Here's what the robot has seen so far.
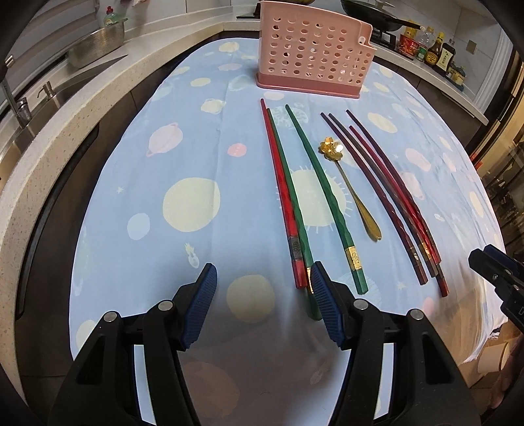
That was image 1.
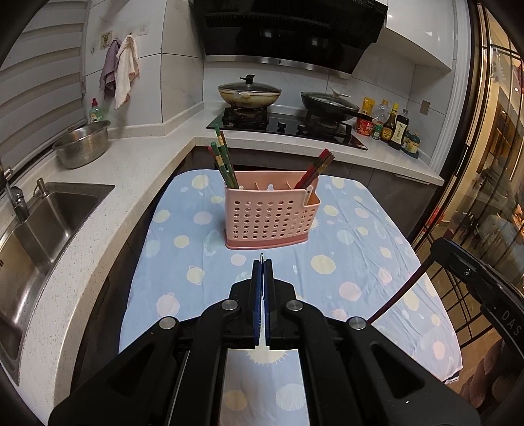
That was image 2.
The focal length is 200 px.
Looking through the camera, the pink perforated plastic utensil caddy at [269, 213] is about 35.7 centimeters away.
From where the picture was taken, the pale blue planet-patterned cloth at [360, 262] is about 40.6 centimeters away.
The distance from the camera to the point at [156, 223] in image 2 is 42.4 centimeters.
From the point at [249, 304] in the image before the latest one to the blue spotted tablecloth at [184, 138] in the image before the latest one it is 18.1 centimeters.
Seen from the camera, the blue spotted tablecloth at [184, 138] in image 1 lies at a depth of 20.1 centimeters.
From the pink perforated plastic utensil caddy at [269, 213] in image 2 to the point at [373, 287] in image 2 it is 26.9 centimeters.
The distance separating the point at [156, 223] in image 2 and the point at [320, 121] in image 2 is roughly 93.2 centimeters.
